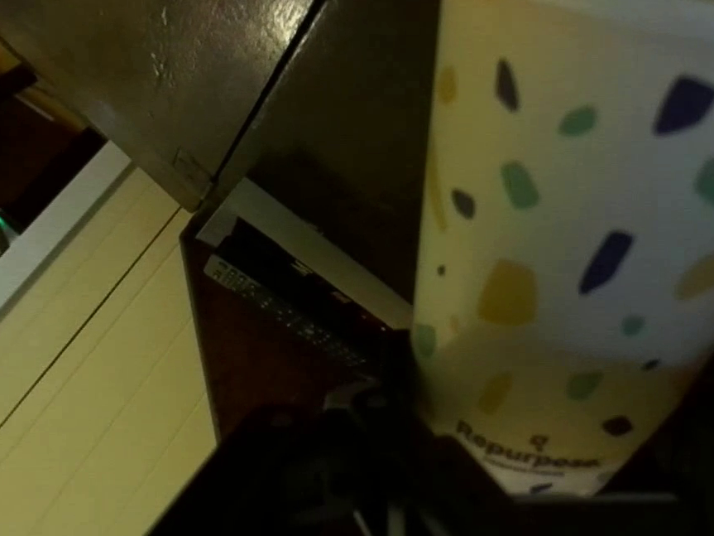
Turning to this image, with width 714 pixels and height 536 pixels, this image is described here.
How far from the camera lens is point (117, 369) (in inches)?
36.37

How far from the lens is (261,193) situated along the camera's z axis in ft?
1.406

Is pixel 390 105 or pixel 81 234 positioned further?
pixel 81 234

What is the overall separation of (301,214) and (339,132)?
12.3 centimetres

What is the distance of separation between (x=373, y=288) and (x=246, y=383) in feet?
0.526

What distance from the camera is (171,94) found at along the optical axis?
15.90 inches

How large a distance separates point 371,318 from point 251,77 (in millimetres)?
187

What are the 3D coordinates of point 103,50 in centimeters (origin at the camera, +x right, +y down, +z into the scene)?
(-16.1, -14.0, 41.0)

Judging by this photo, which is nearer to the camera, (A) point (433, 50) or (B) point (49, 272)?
(A) point (433, 50)

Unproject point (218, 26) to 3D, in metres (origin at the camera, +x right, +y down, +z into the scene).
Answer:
(-0.068, -0.121, 0.315)

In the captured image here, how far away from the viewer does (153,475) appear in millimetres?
912

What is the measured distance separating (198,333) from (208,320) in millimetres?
15

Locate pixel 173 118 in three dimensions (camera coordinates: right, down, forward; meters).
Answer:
(-0.125, -0.102, 0.432)

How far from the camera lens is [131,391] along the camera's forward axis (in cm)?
92.5

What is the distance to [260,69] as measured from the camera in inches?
12.83

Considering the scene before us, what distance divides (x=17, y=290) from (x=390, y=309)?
26.45 inches

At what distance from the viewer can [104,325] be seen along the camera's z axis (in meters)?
0.930

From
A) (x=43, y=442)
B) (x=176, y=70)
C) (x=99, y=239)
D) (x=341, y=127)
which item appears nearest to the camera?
(x=341, y=127)

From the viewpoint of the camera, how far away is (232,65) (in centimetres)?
33.7

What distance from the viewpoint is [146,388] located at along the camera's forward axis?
0.932m

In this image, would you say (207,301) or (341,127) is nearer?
(341,127)

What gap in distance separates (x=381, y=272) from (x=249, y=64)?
18.8 centimetres

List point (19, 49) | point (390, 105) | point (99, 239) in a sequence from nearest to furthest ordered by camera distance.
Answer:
point (390, 105) < point (19, 49) < point (99, 239)
